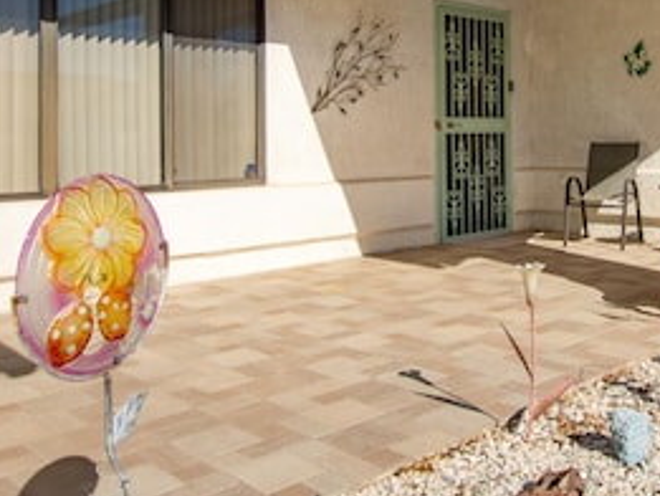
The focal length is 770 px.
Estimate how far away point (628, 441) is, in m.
3.162
